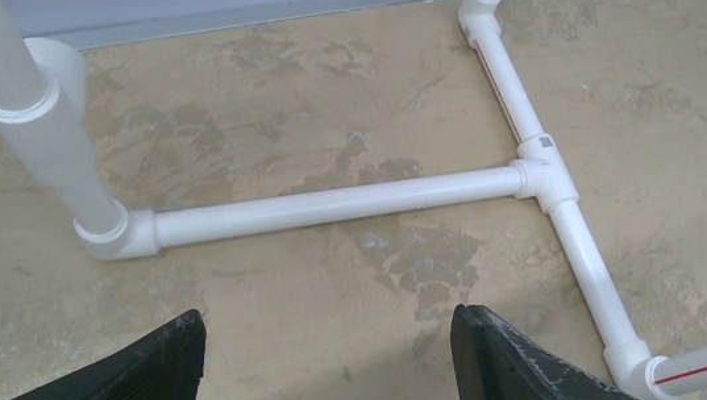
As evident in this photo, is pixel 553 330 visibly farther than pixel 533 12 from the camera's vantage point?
No

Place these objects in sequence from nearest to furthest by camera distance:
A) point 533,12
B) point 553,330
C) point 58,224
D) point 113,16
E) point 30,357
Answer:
point 30,357, point 58,224, point 553,330, point 113,16, point 533,12

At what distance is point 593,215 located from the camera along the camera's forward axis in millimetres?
508

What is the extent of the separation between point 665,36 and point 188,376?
0.686m

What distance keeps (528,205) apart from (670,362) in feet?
0.564

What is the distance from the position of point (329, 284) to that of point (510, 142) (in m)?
0.224

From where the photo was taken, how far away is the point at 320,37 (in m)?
0.545

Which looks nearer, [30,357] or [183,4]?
[30,357]

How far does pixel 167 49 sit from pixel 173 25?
0.029m

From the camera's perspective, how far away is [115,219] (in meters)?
0.366

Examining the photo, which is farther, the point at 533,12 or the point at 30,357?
the point at 533,12

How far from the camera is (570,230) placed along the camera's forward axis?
46.6cm

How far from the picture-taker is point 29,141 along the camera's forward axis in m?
0.262

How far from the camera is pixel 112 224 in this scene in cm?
36.7

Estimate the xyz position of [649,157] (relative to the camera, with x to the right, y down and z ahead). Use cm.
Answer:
(29.4, -4.2, 55.3)

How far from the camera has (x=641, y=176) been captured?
54.0 cm

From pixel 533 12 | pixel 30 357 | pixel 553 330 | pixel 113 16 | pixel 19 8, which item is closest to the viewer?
pixel 30 357

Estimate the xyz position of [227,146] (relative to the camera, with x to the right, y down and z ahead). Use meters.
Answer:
(-0.104, -0.043, 0.472)

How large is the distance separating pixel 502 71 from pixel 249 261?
294 millimetres

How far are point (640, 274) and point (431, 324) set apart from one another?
20.4 cm

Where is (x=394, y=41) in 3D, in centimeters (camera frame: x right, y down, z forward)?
(4.0, -15.5, 56.0)

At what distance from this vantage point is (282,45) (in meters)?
0.532

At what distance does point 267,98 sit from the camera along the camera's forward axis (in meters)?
0.501
